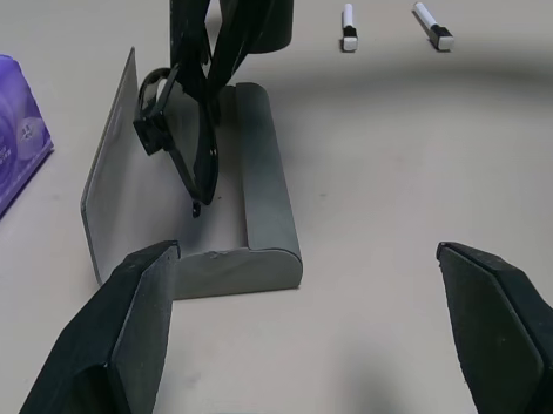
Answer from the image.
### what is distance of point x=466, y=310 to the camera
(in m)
0.106 meters.

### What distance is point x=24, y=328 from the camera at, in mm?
189 millimeters.

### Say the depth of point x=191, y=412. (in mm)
158 millimeters.

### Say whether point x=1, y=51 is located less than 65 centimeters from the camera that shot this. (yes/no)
Yes.

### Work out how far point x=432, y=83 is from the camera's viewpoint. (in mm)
348 millimeters.

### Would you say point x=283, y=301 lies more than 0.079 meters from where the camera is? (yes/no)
Yes.

